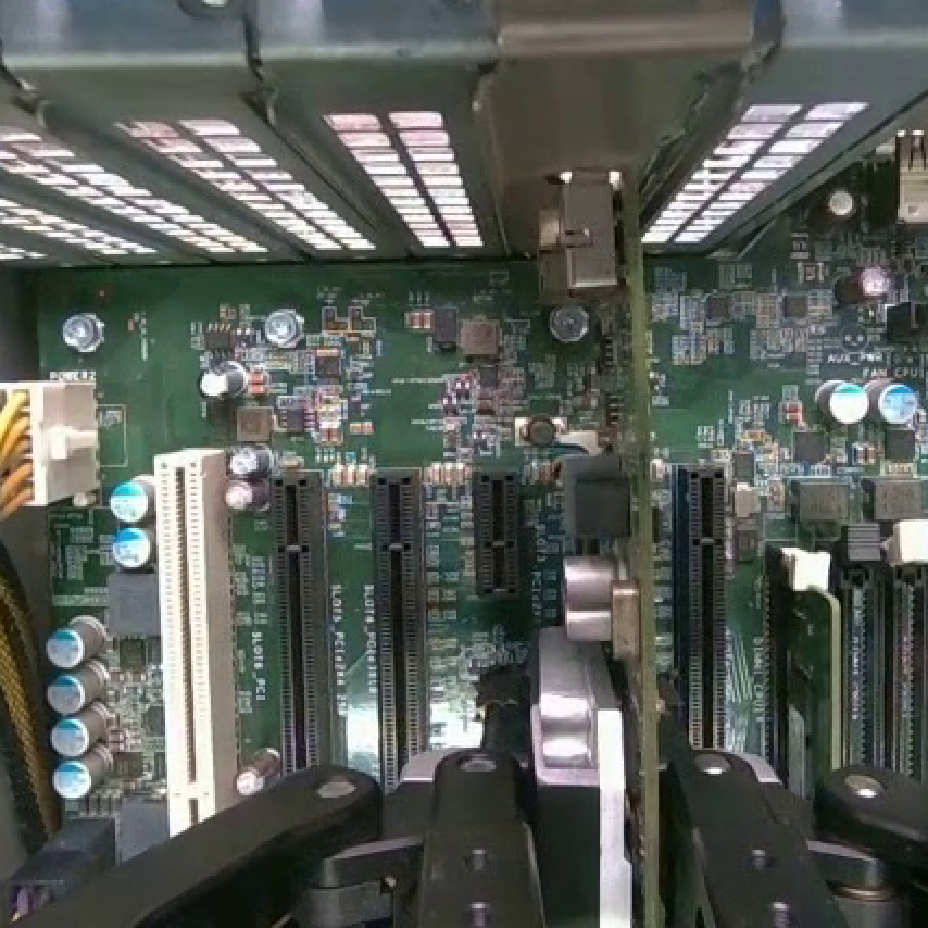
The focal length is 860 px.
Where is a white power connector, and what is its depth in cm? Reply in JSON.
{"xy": [64, 429], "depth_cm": 16.3}
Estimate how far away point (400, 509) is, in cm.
17.5
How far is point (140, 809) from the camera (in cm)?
17.9
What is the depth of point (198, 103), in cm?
7.8
